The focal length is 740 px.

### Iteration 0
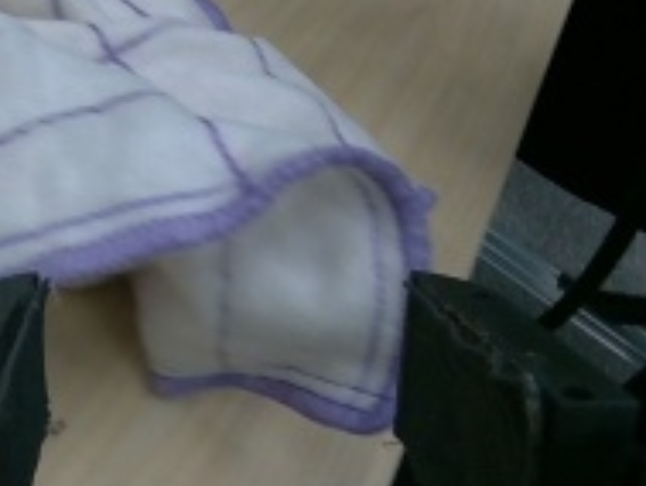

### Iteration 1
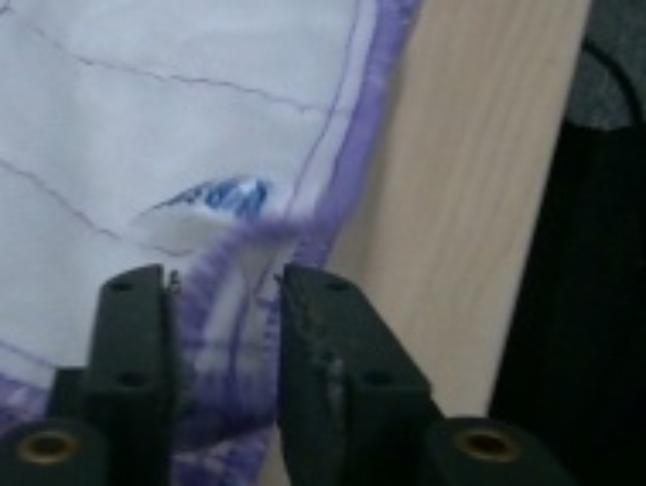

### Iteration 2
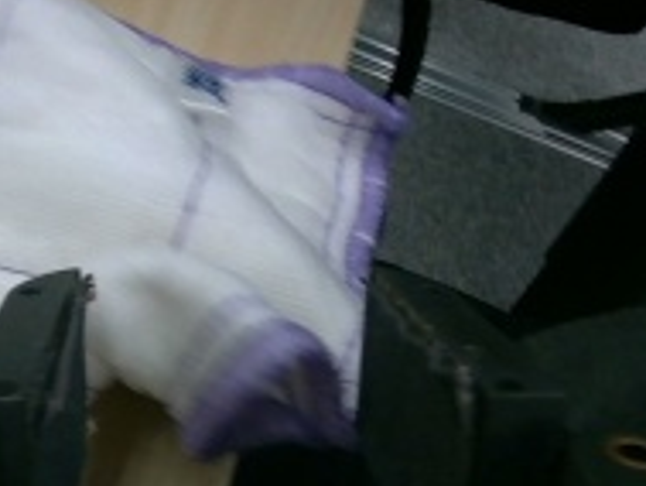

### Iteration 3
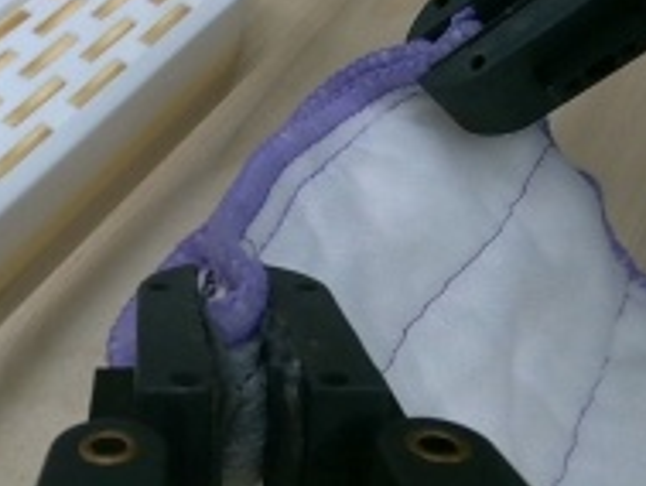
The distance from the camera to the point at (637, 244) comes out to 8.4in.
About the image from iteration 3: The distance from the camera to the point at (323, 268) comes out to 4.8in.
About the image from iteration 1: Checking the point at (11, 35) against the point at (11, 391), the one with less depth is the point at (11, 391).
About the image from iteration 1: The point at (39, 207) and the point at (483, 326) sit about 3.6in from each other.
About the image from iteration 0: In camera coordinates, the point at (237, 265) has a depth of 6.4in.
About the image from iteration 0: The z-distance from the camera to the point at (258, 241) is 6.4in.
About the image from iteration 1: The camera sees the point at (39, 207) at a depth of 5.7in.
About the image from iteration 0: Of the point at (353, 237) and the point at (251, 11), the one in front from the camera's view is the point at (353, 237).
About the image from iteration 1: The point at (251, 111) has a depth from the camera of 6.5in.
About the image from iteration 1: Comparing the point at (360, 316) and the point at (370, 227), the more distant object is the point at (370, 227).
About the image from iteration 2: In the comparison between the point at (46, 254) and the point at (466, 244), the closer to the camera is the point at (46, 254).
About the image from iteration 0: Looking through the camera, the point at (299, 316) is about 6.5in away.
